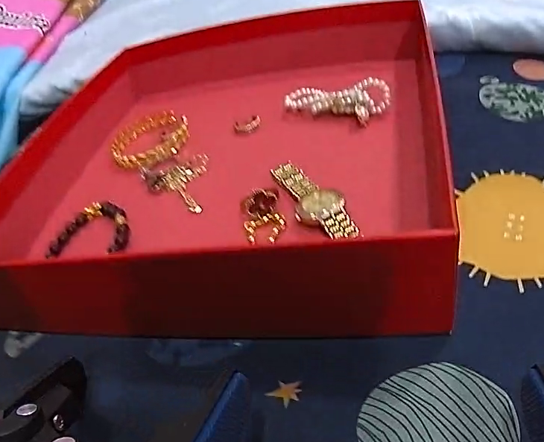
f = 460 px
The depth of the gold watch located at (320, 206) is 20 cm.
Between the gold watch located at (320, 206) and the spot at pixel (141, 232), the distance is 10 cm.
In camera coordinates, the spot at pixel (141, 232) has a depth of 24 cm.
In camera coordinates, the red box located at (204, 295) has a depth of 15 cm.
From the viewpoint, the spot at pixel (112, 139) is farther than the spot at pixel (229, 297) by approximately 19 cm.
